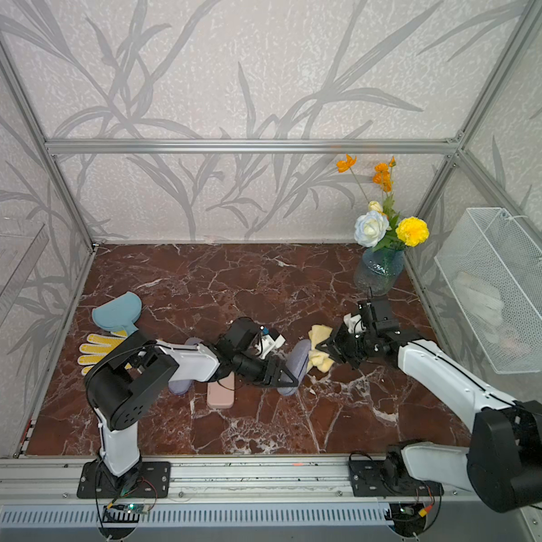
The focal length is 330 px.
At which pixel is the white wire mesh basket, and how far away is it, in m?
(530, 321), 0.617 m
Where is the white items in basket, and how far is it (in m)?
(484, 302), 0.782 m
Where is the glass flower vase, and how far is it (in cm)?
(375, 271), 100.4 cm
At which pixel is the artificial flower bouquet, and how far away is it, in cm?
(381, 226), 79.9 cm
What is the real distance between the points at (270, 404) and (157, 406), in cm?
29.3
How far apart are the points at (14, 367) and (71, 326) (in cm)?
18.7
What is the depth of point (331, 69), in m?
0.834
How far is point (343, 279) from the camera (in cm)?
113.0
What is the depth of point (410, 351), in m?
0.587
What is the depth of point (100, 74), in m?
0.834
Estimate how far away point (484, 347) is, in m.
0.740
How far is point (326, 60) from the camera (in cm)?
81.8
